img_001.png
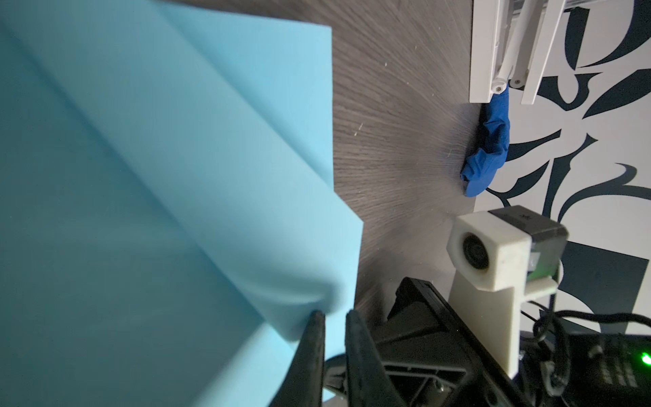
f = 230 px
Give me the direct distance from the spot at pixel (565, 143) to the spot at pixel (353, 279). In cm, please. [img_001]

Roughly 64 cm.

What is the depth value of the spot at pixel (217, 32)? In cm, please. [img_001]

Roughly 6 cm.

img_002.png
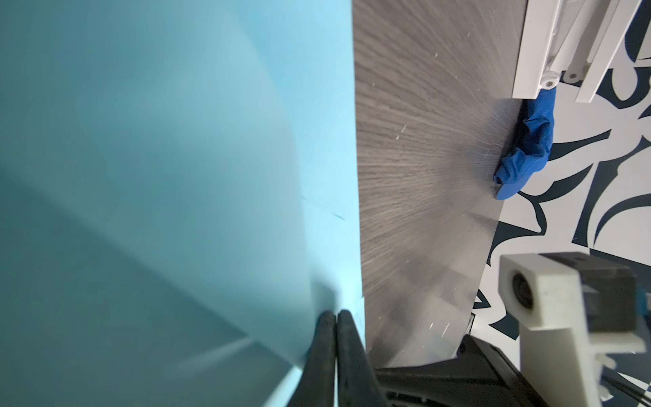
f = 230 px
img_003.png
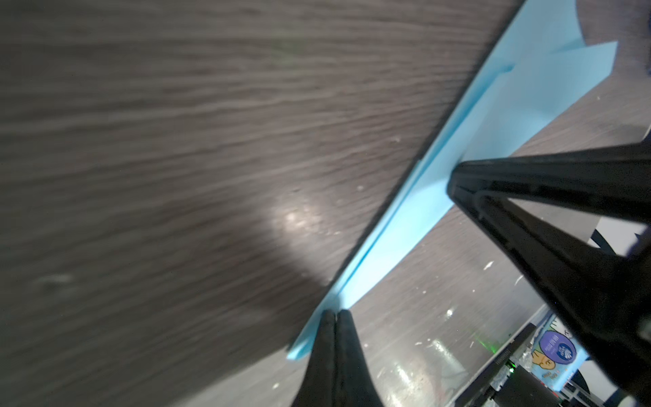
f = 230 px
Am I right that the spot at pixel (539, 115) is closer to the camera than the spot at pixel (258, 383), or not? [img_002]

Nope.

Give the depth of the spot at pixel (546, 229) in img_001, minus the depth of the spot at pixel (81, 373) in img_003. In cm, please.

6 cm.

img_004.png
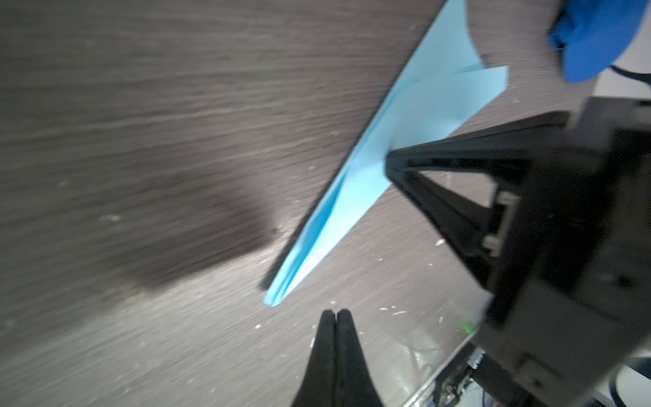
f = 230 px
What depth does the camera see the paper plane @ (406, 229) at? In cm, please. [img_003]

Roughly 10 cm.

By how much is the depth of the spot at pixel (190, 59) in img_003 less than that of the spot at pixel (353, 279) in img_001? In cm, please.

7 cm.

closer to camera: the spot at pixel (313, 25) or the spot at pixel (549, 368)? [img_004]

The spot at pixel (549, 368).

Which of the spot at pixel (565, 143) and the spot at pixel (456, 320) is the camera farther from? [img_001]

The spot at pixel (565, 143).

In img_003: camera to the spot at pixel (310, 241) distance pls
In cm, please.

Roughly 8 cm.

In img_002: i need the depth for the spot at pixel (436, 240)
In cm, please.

Roughly 19 cm.

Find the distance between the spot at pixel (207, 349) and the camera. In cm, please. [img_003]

Roughly 7 cm.

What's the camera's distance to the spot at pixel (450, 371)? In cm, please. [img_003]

Roughly 23 cm.

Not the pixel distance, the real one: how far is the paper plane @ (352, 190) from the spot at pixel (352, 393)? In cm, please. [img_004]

Roughly 9 cm.

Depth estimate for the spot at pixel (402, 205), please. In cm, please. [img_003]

Roughly 9 cm.

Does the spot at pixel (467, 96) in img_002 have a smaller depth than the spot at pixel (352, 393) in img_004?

Nope.

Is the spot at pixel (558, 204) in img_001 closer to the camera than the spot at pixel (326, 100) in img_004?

Nope.

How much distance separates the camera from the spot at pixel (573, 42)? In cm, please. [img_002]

Roughly 23 cm.

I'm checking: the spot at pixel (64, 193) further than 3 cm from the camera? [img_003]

Yep.

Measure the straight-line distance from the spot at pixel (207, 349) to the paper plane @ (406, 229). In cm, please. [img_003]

Roughly 8 cm.

